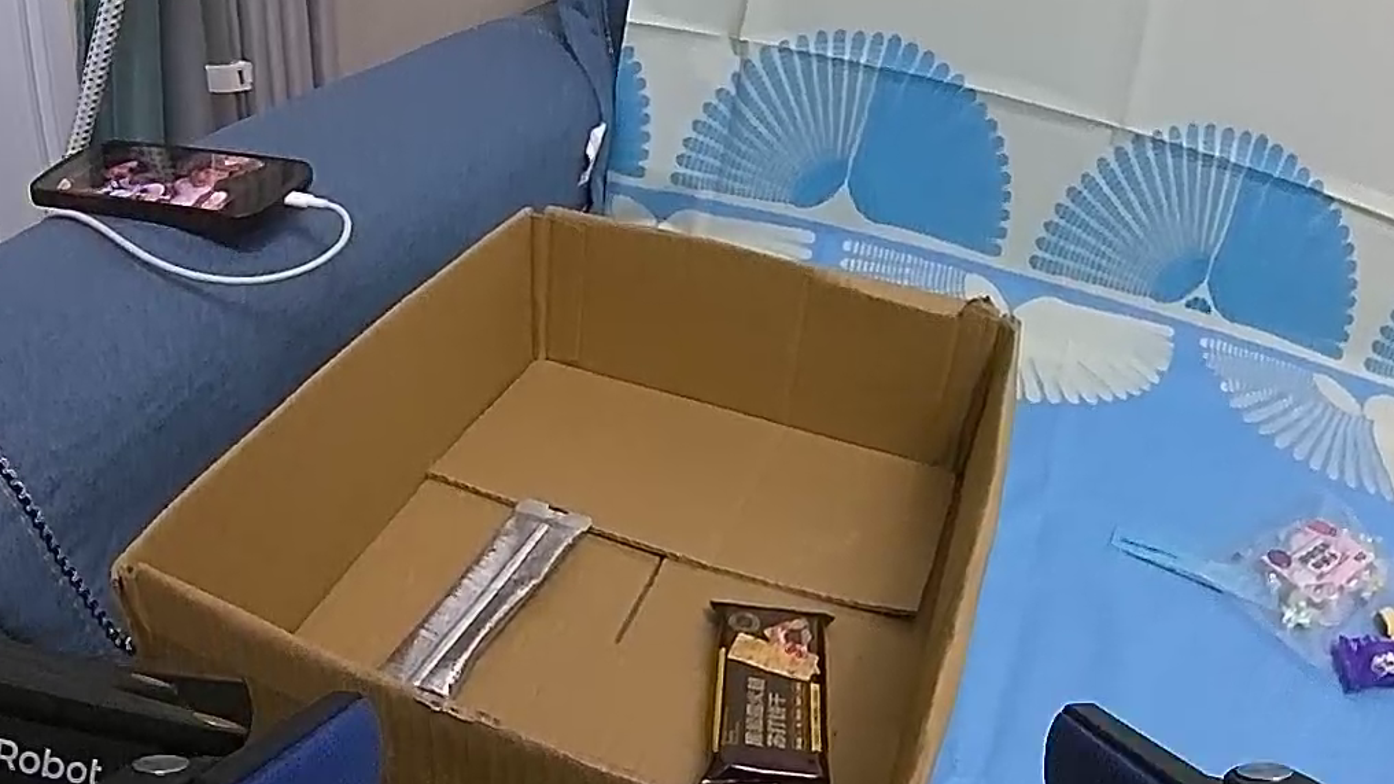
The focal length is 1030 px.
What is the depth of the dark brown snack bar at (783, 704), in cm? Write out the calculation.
Real size ≈ 4.6 cm
Opposite edges: (713, 699), (825, 707)
Apparent size = √((825 - 713)² + (707 - 699)²) = 112 px
Distance = focal length × real size / apparent size = 1030 × 4.6 / 112 = 42.3 cm
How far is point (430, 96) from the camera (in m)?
0.69
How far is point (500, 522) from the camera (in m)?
0.52
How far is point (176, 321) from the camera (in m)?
0.45
